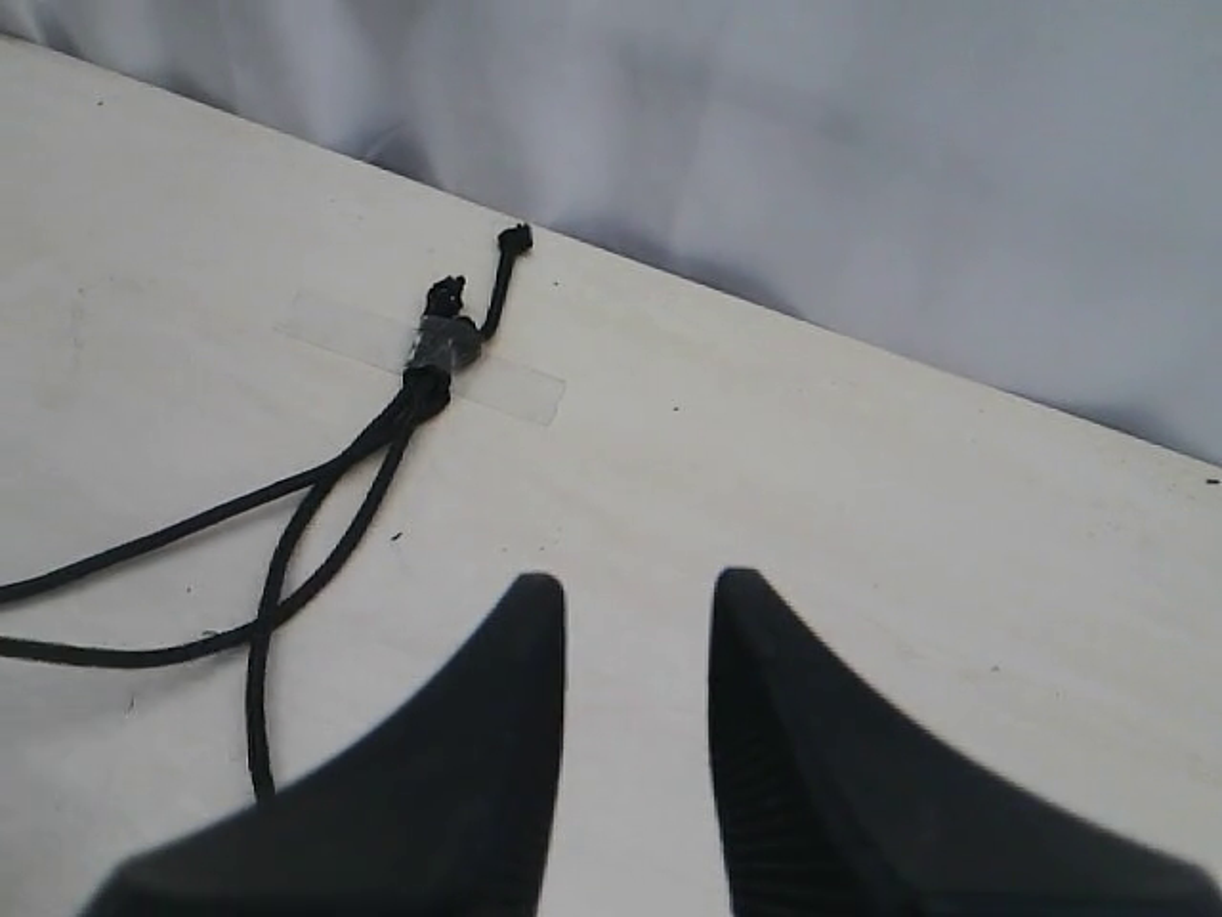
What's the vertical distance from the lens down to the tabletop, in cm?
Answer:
~35.5 cm.
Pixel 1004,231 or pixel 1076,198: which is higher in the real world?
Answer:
Pixel 1076,198.
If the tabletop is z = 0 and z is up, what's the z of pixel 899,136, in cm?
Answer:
~12.0 cm.
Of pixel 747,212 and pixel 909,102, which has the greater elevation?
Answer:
Pixel 909,102.
